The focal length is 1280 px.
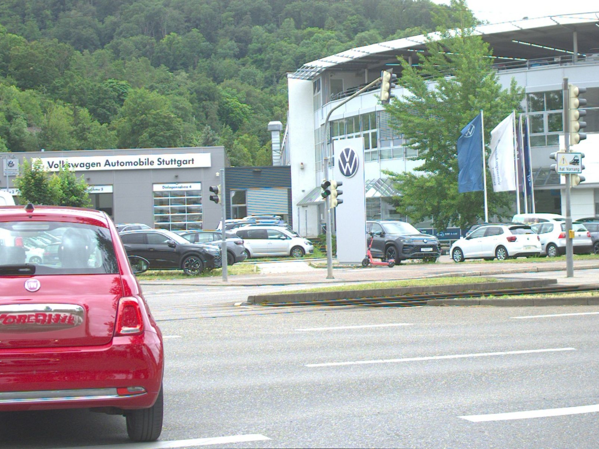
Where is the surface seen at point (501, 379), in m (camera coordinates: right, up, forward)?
(1.76, -1.34, 11.17)

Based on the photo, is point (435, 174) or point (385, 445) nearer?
point (385, 445)

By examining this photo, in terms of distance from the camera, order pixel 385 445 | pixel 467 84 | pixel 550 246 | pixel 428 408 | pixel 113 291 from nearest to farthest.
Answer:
1. pixel 113 291
2. pixel 385 445
3. pixel 428 408
4. pixel 550 246
5. pixel 467 84

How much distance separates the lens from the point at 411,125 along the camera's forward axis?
72.1 m

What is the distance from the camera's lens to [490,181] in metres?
65.0

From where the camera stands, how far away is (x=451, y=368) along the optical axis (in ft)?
39.3

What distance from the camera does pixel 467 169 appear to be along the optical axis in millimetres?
68529

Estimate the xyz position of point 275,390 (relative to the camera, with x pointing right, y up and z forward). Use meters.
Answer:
(-0.20, -1.35, 10.51)

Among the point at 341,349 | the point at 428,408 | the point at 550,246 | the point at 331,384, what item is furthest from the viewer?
the point at 550,246

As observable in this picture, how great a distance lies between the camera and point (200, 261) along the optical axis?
4235cm

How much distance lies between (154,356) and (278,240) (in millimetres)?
55145

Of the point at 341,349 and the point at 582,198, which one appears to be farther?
the point at 582,198

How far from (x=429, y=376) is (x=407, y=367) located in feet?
2.39

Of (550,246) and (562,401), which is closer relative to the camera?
(562,401)

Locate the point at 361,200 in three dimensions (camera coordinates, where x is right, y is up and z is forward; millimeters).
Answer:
(2233, 848, 46181)

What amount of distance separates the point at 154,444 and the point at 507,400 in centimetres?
363

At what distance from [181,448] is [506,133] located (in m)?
59.0

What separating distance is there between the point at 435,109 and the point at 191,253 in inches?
1158

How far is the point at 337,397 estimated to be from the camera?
10420mm

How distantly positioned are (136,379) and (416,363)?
5453mm

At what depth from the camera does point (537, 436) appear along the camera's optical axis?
8498mm

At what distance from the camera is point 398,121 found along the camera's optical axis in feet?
234

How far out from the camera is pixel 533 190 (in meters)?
67.7
